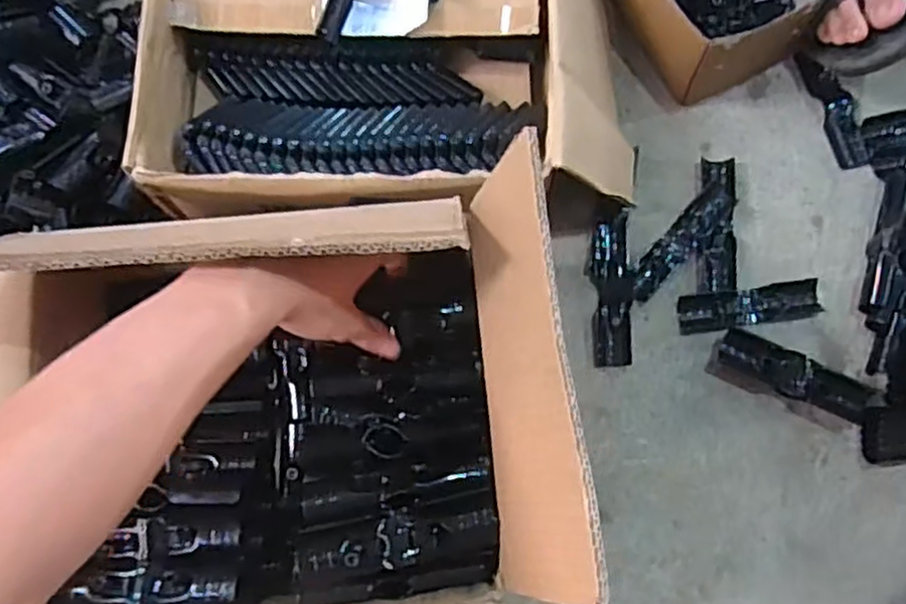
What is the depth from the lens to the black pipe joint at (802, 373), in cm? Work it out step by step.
Edges: (713, 346), (867, 410)
Real size across the view ≈ 14.5 cm
Size in the image = √((867 - 713)² + (410 - 346)²) = 167 px
Focal length ≈ 740 px
Depth = focal length · real size / size in the image = 740 · 14.5 / 167 = 64.3 cm
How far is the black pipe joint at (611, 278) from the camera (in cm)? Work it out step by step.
Edges: (605, 218), (614, 367)
Real size across the view ≈ 13.4 cm
Size in the image = √((614 - 605)² + (367 - 218)²) = 149 px
Depth = focal length · real size / size in the image = 740 · 13.4 / 149 = 66.6 cm
